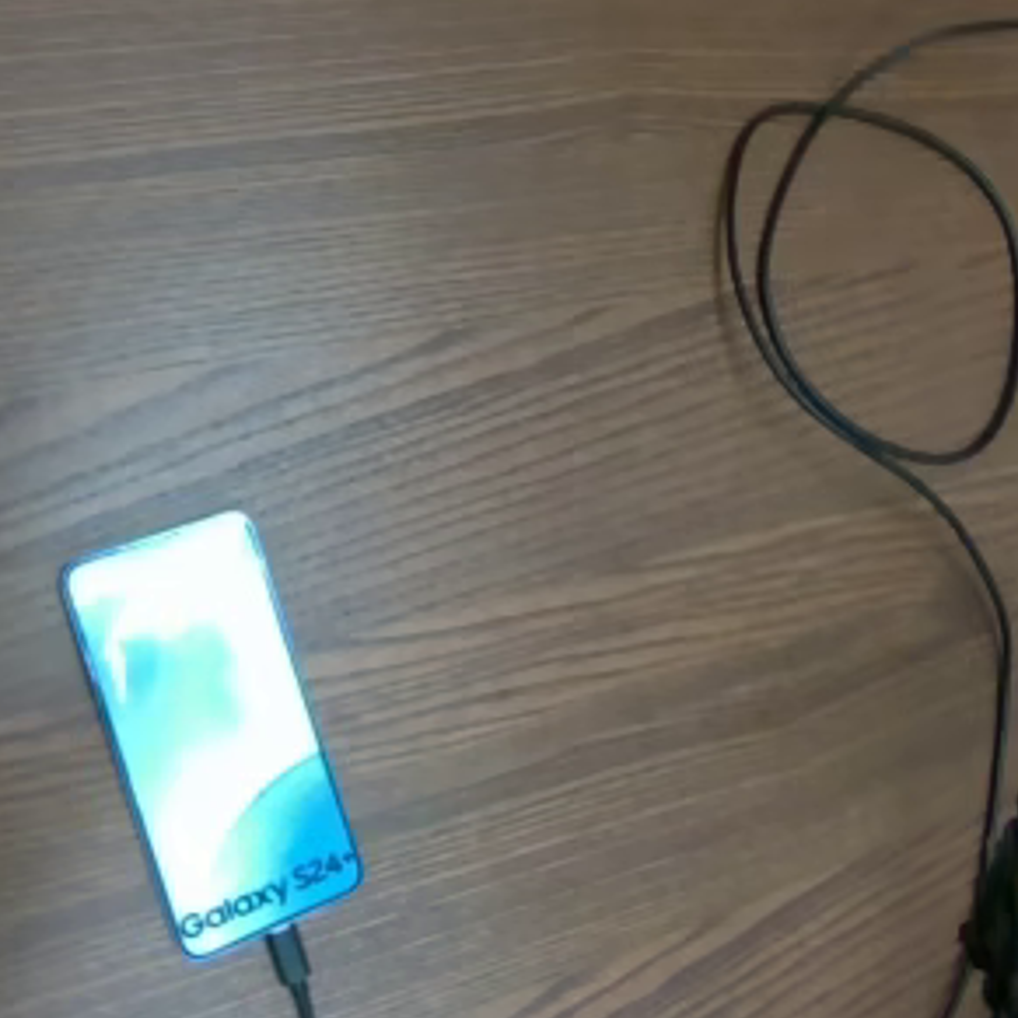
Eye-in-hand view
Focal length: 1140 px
Operator: How long is the phone at pixel (169, 596) physically?
Robot: Somewhere around 157 mm.
Operator: What's the minimum gripper opening that fits around the phone at pixel (169, 596)?
Robot: Close to 73 mm.
